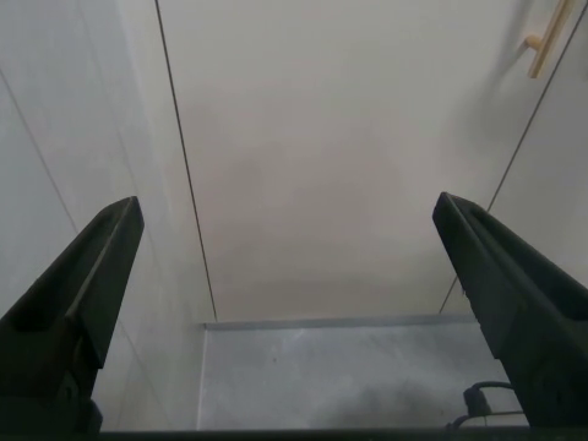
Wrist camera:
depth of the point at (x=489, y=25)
374 millimeters.
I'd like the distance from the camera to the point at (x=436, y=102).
426 millimeters.
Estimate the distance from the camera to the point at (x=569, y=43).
398 millimeters.
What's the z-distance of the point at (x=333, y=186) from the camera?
496 millimeters.
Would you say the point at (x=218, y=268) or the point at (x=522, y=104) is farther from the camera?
The point at (x=218, y=268).
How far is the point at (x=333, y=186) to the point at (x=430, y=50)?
180 millimeters.
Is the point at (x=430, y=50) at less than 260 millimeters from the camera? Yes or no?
No.
